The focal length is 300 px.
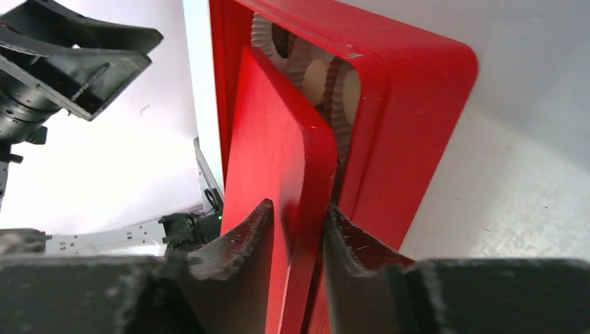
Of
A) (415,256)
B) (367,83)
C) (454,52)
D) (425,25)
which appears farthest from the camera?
(415,256)

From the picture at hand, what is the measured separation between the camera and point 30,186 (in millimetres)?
745

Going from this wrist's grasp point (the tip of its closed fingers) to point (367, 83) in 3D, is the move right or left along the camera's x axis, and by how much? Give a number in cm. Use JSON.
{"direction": "right", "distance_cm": 2.5}

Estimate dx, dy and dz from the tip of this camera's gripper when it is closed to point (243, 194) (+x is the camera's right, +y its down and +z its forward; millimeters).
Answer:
(-41, 3, 84)

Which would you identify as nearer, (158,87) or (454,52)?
(454,52)

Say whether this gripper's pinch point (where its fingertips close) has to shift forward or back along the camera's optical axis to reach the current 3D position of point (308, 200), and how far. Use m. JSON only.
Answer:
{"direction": "back", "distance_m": 0.038}

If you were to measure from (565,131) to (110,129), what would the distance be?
874 millimetres

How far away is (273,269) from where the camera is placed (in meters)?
0.145

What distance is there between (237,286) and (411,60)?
0.098m

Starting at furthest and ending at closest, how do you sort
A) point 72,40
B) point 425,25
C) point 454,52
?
point 72,40 > point 425,25 > point 454,52

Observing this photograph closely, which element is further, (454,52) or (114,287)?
(454,52)

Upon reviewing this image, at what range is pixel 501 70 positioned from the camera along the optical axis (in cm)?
12.3

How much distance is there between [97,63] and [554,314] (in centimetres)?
33.9

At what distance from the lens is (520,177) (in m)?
0.126

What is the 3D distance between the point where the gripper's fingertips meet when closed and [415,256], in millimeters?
97

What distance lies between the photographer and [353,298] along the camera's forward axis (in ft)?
0.206

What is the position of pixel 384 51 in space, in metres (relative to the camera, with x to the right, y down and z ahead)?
(0.032, -0.042, 0.110)

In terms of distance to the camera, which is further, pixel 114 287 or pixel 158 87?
pixel 158 87

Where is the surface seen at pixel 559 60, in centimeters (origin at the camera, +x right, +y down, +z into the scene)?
(9.3, -3.8, 10.6)

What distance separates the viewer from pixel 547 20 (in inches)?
4.18

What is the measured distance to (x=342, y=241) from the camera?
0.297 ft

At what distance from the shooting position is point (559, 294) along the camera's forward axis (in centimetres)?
3.2

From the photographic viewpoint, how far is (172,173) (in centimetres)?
93.5

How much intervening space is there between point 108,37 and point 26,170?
62.3cm

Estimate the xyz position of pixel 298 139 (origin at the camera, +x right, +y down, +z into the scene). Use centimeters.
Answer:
(0.0, -1.0, 11.2)

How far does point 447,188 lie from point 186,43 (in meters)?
0.736

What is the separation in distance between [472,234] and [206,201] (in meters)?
0.770
